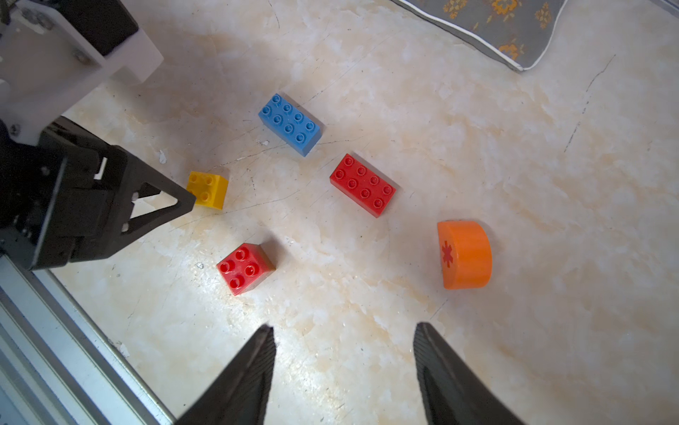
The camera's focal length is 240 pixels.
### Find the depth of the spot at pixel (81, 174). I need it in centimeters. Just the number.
12.6

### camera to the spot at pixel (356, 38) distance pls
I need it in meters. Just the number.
0.303

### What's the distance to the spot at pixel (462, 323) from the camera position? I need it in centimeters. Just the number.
24.2

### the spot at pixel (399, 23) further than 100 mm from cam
yes

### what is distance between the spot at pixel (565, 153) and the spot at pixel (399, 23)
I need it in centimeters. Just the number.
24.8

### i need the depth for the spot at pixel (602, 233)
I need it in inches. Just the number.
10.2

